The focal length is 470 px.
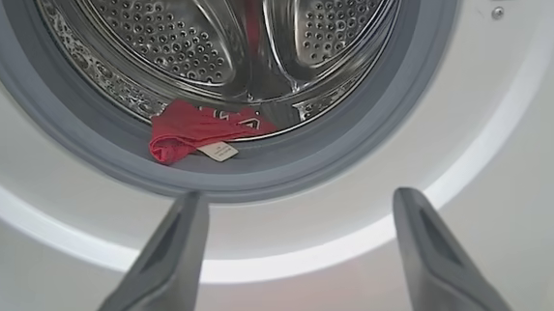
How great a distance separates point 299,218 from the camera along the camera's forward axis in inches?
15.22

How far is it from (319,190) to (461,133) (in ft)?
0.377

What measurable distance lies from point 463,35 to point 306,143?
136mm

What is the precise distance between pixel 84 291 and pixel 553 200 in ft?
1.299

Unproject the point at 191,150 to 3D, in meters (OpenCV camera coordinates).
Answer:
(-0.065, -0.004, 0.367)

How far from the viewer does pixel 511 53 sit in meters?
0.304

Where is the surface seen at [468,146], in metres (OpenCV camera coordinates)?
(0.145, -0.007, 0.351)

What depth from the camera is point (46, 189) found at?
14.26 inches

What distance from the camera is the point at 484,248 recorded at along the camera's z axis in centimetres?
40.2

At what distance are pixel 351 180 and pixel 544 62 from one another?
158 millimetres

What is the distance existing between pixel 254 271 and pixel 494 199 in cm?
21.0

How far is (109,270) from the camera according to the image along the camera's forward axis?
15.51 inches

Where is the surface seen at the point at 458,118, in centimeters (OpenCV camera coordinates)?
(13.1, -2.7, 33.4)

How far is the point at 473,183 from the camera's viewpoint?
37.2cm

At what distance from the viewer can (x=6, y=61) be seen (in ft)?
1.011

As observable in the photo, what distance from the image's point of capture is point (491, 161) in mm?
360

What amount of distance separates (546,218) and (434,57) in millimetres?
180

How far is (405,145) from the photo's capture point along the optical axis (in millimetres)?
349
